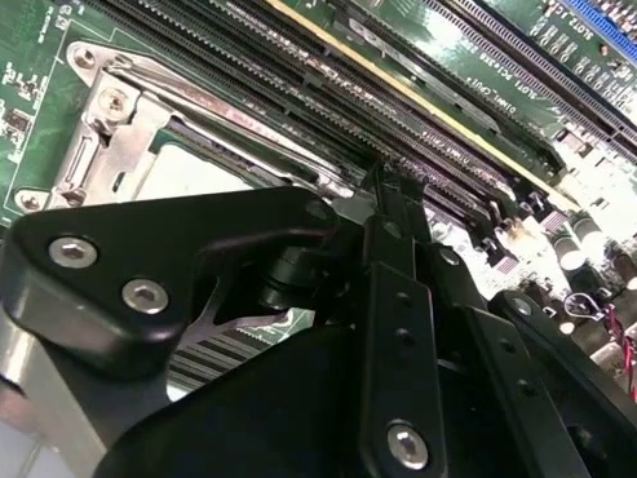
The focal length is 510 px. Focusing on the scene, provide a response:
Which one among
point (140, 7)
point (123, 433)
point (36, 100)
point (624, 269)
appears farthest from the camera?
point (624, 269)

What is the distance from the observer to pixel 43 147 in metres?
0.159

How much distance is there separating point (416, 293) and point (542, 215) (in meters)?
0.070

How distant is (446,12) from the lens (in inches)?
4.75

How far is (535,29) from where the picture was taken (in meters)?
0.131

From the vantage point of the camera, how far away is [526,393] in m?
0.083

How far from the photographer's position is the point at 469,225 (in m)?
0.164

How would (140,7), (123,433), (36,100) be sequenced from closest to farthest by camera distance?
(123,433) < (140,7) < (36,100)

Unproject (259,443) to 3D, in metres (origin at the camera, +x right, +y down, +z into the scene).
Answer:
(-0.007, 0.026, 0.065)

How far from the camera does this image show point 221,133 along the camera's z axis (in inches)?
5.93

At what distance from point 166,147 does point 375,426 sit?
0.362 feet

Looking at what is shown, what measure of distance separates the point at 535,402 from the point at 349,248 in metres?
0.052

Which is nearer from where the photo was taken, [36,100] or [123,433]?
[123,433]

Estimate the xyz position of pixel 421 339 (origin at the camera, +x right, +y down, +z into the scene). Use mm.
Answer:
(17, 17, 85)

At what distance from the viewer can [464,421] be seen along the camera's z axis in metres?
0.082

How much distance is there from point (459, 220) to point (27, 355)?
125mm

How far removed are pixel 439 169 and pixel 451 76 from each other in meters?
0.028

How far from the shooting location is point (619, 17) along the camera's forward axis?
0.096m

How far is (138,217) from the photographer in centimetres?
8.8

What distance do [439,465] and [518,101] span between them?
11.3 cm

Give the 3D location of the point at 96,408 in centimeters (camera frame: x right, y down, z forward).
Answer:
(-2.9, 2.2, 6.9)

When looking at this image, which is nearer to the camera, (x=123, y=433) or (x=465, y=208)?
(x=123, y=433)

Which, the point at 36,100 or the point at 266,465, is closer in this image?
the point at 266,465
